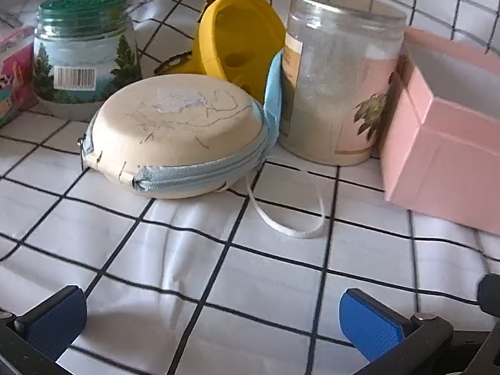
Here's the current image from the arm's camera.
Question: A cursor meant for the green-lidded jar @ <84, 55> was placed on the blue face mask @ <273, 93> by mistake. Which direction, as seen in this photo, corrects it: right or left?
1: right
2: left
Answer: 2

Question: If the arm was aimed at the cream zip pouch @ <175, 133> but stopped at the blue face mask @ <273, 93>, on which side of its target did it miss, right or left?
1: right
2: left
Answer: 1

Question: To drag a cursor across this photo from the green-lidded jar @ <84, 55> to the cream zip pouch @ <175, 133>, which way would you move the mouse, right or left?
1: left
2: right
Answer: 2

